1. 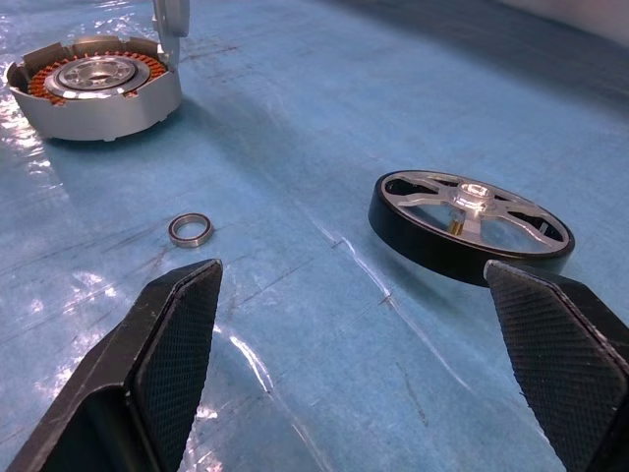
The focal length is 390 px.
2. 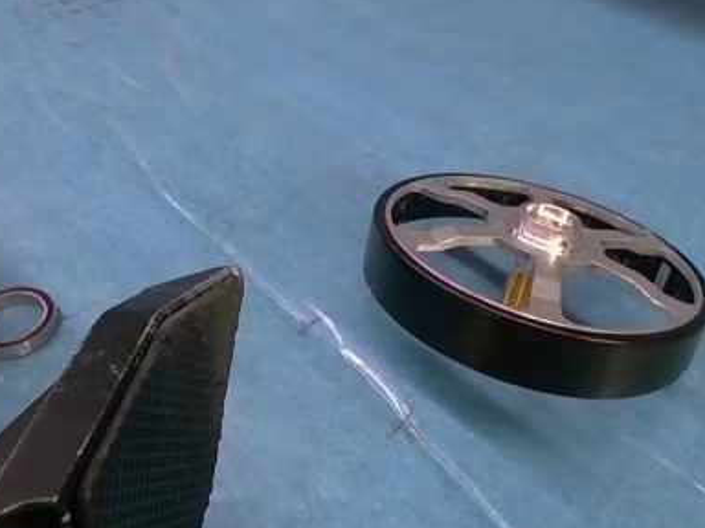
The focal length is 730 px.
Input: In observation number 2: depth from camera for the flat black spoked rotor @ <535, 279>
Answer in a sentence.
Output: It's roughly 15.8cm from the lens.
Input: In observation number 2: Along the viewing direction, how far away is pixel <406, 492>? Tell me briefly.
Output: Depth: 16.2cm.
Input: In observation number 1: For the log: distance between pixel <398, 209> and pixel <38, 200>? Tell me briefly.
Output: Roughly 18.5cm in a straight line.
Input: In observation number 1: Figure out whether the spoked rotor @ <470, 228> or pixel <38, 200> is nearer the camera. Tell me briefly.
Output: The spoked rotor @ <470, 228>.
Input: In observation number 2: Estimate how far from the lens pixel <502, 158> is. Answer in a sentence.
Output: The camera is 25.1cm from pixel <502, 158>.
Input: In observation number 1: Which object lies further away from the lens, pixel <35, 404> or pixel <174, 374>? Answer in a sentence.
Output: Pixel <35, 404> is further away.
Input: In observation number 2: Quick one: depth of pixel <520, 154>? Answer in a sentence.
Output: It's roughly 25.5cm from the lens.
